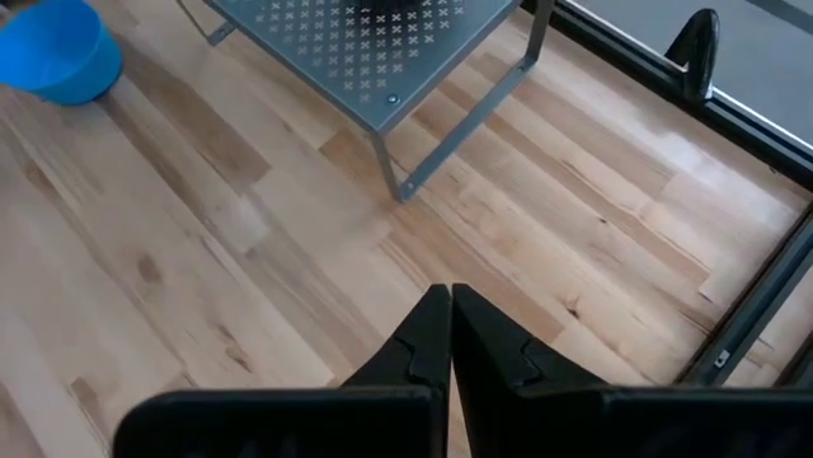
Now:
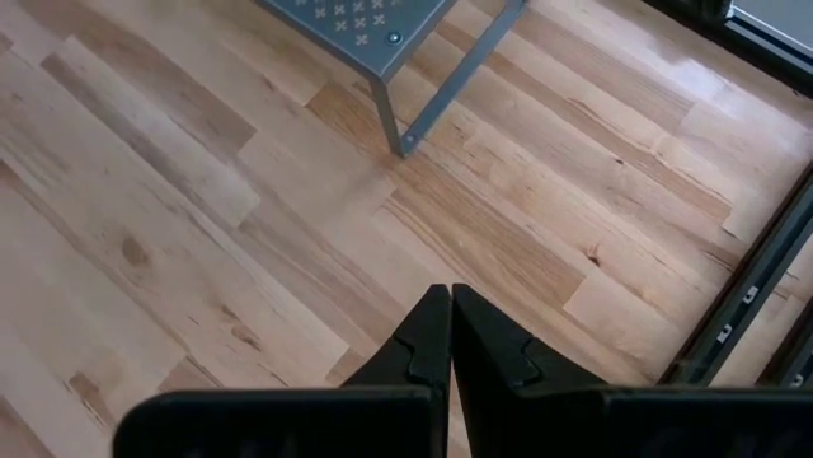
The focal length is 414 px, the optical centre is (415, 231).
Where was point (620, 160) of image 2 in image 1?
[604, 220]
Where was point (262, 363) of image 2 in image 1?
[250, 383]
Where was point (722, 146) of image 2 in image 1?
[701, 214]
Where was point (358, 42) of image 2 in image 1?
[362, 100]
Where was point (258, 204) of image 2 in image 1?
[265, 234]
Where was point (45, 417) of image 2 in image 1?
[43, 418]
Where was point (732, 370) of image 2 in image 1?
hidden
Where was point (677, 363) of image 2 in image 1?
hidden
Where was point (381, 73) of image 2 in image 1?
[379, 128]
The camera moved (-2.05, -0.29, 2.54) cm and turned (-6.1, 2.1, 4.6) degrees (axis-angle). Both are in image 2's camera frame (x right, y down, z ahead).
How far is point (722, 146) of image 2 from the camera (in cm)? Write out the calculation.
In image 1: (701, 214)
Lens distortion: small
With the camera's turn undone = (701, 214) rotated by (6.1, -2.1, -4.6) degrees = (679, 148)
Parallax in x = 679 - 722 = -43 px
Pixels from centre = 679 - 415 = 264 px
Depth = (focal length · move right - pixels from centre · move ahead) / parallax = (414 · (-2.05) - 264 · 2.54) / (-43) = (-848.7 - 670.56) / (-43) = -1519.26 / (-43) = 35.3 cm
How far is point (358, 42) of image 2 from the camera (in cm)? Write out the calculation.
In image 1: (362, 100)
Lens distortion: small
With the camera's turn undone = (362, 100) rotated by (6.1, -2.1, -4.6) degrees = (331, 54)
Parallax in x = 331 - 358 = -27 px
Pixels from centre = 331 - 415 = -84 px
Depth = (focal length · move right - pixels from centre · move ahead) / parallax = (414 · (-2.05) - (-84) · 2.54) / (-27) = (-848.7 - (-213.36)) / (-27) = -635.34 / (-27) = 23.5 cm
